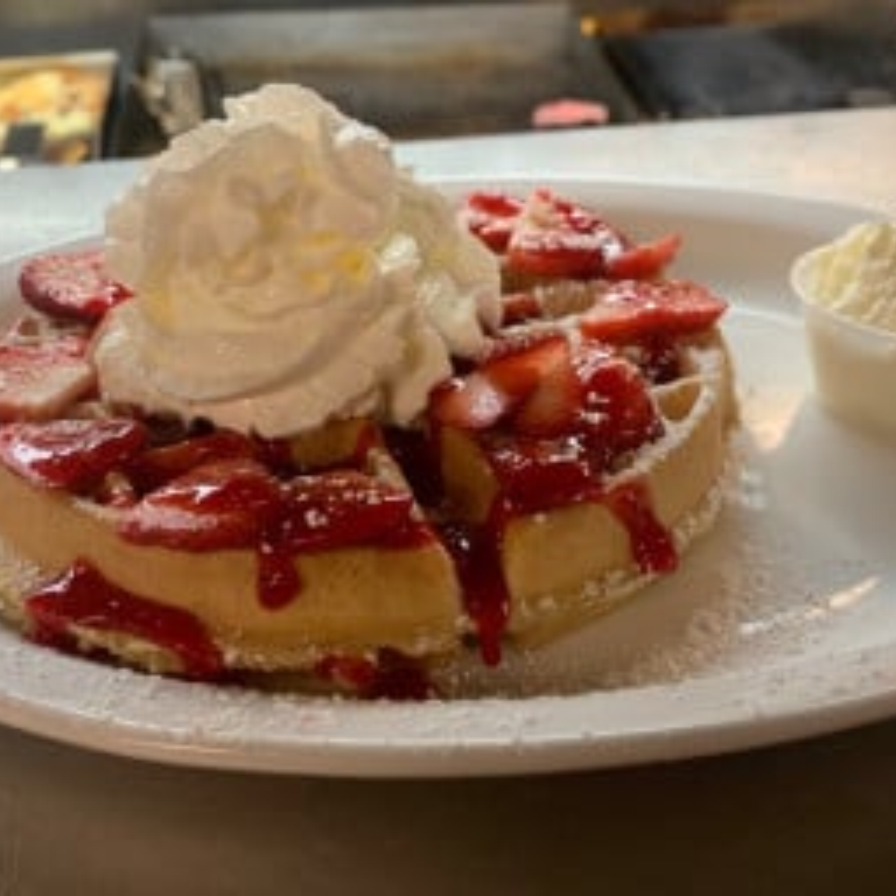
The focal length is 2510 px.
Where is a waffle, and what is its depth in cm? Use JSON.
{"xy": [334, 498], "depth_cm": 52.8}
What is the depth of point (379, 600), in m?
0.53
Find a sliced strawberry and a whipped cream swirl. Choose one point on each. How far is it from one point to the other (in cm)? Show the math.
Sliced strawberry: at (208, 509), depth ≈ 52.5 cm
Whipped cream swirl: at (288, 274), depth ≈ 55.2 cm
Offset across the image ≈ 5.3 cm
Depth offset = 55.2 - 52.5 = 2.7 cm
Total distance = √(offset across the image² + depth offset²) = √(5.3² + 2.7²) = 5.9 cm
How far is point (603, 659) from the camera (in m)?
0.54
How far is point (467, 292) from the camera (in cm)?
59.4
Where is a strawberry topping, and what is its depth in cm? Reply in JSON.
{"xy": [68, 449], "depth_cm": 55.2}
